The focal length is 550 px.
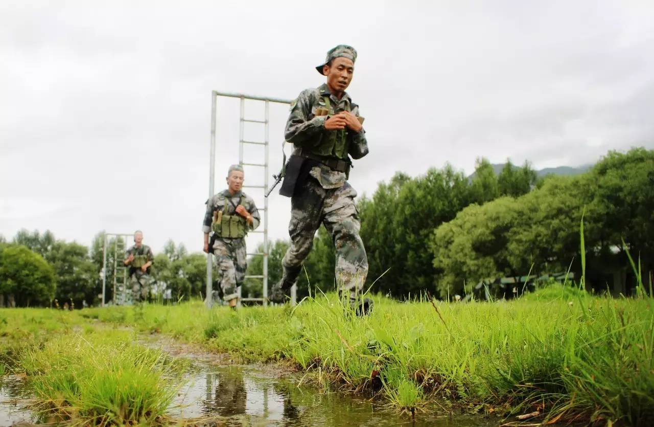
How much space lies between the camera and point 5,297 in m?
61.2

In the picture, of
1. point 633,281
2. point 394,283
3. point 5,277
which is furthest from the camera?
point 5,277

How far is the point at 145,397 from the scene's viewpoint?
7.22 ft

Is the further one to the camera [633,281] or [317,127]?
[633,281]

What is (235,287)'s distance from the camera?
862 cm

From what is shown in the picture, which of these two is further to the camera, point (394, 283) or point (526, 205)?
point (394, 283)

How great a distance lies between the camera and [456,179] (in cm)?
3869

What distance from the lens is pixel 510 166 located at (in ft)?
133

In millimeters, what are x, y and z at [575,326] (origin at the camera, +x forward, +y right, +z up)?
(2457, 1117, -508)

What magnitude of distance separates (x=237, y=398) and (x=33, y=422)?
95 centimetres

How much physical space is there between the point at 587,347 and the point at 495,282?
28.5 metres

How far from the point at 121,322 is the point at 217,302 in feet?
5.78

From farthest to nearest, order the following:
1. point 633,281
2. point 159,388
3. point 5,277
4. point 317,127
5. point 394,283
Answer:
point 5,277
point 394,283
point 633,281
point 317,127
point 159,388

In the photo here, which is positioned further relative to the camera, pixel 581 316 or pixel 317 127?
pixel 317 127

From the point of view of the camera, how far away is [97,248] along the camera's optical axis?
79125 millimetres

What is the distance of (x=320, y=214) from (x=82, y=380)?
287 cm

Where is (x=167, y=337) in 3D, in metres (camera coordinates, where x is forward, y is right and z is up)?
(6.75, -1.97, -1.53)

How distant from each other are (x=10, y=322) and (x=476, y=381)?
23.7 ft

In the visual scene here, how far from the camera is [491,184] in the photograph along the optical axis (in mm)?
38500

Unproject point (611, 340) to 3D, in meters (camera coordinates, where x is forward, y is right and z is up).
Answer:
(2.06, 1.07, -0.48)

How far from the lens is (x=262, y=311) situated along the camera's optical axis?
591 centimetres

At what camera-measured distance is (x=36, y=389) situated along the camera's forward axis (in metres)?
2.62

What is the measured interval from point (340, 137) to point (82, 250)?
7833 cm
